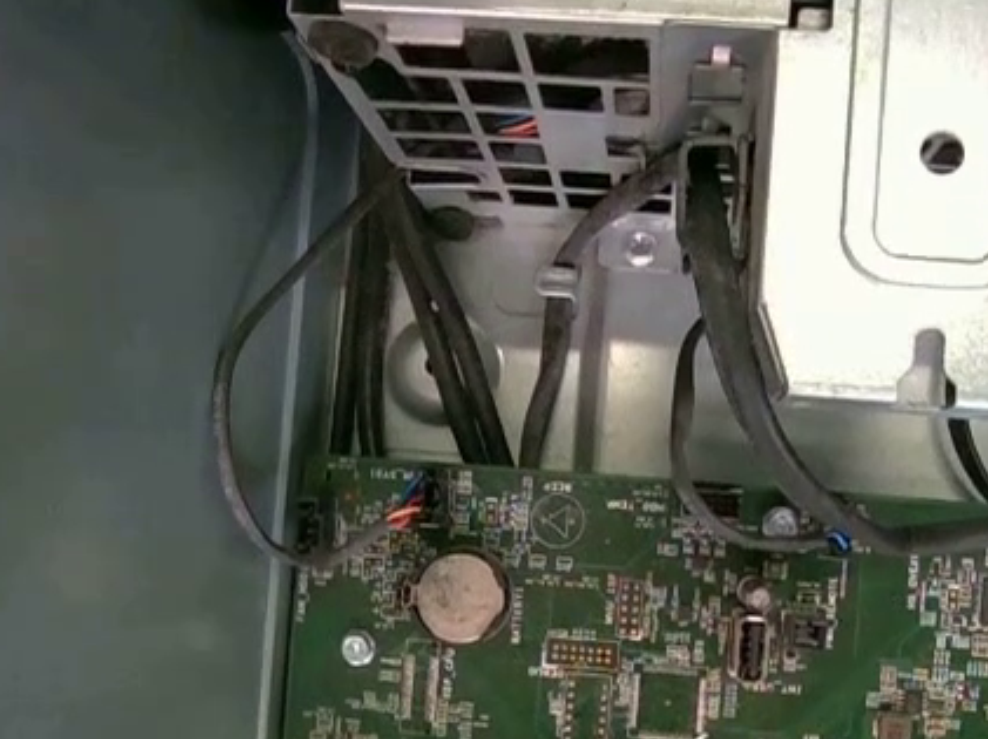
Measuring distance in pixels from the image's bottom edge, which of the coin battery at (456, 599) or the metal drive cage is farther?
the metal drive cage
In a NumPy image array indexed as img[row, col] with row 0 at the top, is the row index of the metal drive cage larger than that of the coin battery at (456, 599)?
no
Sorting items by how far they are from the camera, farthest first, does the coin battery at (456, 599) come after the metal drive cage?
no
Mirror this picture across its vertical midline: is the metal drive cage now right or left of centre?
left
Towing the metal drive cage and the coin battery at (456, 599) away from the lens together, is the metal drive cage the trailing one?
yes
Which side of the coin battery at (456, 599) needs a block so the metal drive cage can't slide sideways into it, right or left, from the camera's view?
right
